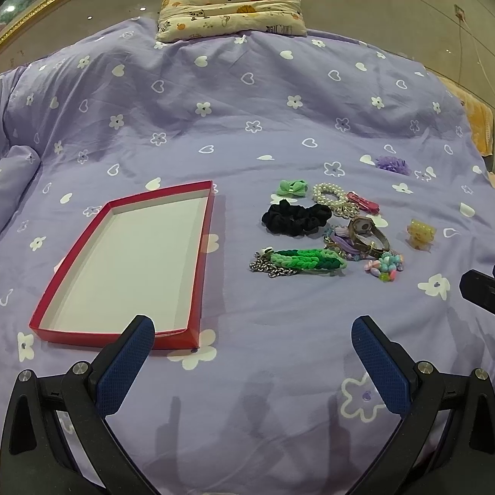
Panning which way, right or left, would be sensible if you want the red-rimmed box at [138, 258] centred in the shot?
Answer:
left
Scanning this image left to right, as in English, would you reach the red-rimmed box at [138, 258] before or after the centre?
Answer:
before
